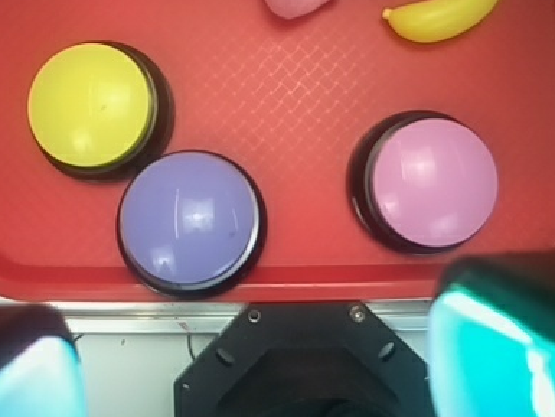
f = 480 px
Nearer to camera: the blue-lavender button located at (192, 218), or point (113, 313)?
The blue-lavender button located at (192, 218).
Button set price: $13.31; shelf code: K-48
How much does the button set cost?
$13.31
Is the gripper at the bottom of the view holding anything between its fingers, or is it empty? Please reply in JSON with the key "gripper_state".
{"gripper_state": "empty"}
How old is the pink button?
I can't tell the pink button's age from a photo.
Which one is less deep in the scene, the yellow button located at (94, 107) or point (327, 58)?
The yellow button located at (94, 107).
What distance is point (299, 97) from the camera at (inches)?
About 11.7in.
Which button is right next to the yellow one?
The blue-lavender button
